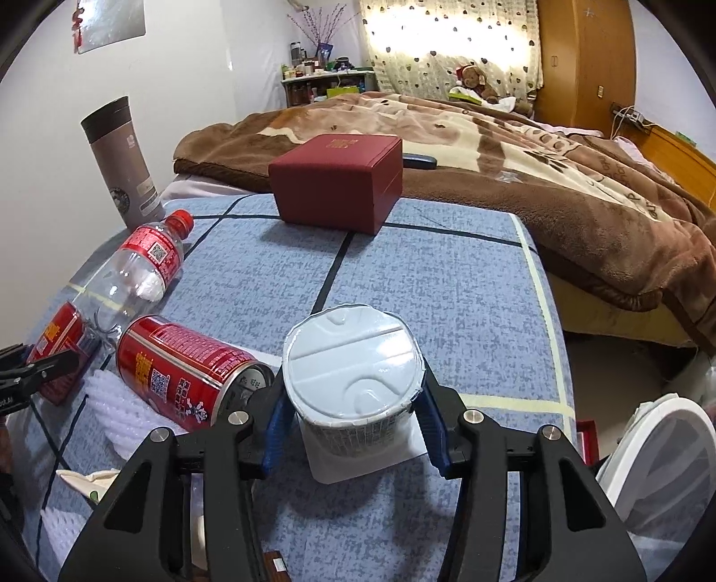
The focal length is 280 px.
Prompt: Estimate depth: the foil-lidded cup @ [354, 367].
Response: 8.8 cm

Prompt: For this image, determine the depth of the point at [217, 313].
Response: 18.5 cm

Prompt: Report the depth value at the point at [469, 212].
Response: 25.5 cm

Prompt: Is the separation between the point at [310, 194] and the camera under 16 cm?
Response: no

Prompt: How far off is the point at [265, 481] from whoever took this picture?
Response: 10.6 cm

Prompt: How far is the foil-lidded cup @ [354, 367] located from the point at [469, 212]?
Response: 23.4 cm

